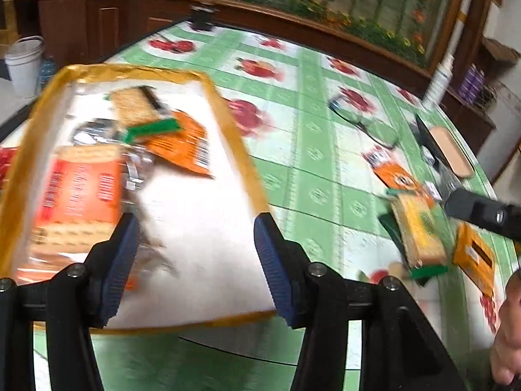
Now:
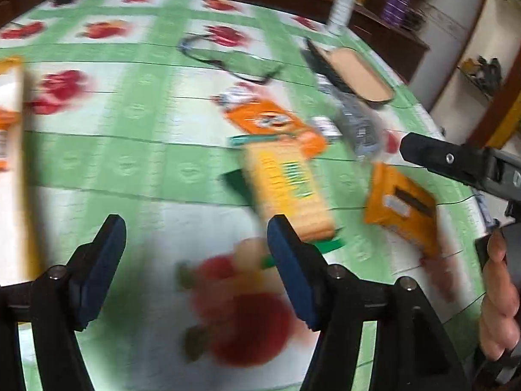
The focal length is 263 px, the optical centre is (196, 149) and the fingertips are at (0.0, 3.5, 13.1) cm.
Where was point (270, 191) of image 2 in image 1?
[414, 229]
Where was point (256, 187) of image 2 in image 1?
[405, 226]
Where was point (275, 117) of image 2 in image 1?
[404, 178]
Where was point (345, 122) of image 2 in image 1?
[444, 189]
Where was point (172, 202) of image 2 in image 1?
[352, 229]
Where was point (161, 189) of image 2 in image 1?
[343, 218]
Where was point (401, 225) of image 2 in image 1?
[474, 269]
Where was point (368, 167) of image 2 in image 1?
[454, 225]
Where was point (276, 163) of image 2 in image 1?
[416, 210]
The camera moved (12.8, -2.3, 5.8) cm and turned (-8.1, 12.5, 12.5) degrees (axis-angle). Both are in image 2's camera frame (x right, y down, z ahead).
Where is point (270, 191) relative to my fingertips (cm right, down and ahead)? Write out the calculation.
Match in image 1: (414, 229)
Lens distortion: too large to triangulate
Depth ≈ 17.4 cm
Right of the camera ≈ 5.1 cm
Down from the camera ≈ 2.9 cm
Offset = (right, down, depth) − fingertips = (5.1, 2.9, 17.4) − (0.0, 3.5, 13.1) = (5.1, -0.6, 4.3) cm
Is that point where the fingertips would close? no
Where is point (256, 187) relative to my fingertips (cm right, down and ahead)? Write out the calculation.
Match in image 1: (405, 226)
Lens distortion: too large to triangulate
Depth ≈ 18.1 cm
Right of the camera = (x − centre x) × depth / focal length = (256 − 196) × 18.1 / 263 = 4.1 cm
Down from the camera = (y − centre y) × depth / focal length = (187 − 149) × 18.1 / 263 = 2.6 cm
Offset = (right, down, depth) − fingertips = (4.1, 2.6, 18.1) − (0.0, 3.5, 13.1) = (4.1, -0.9, 5.0) cm
Is that point where the fingertips would close? no
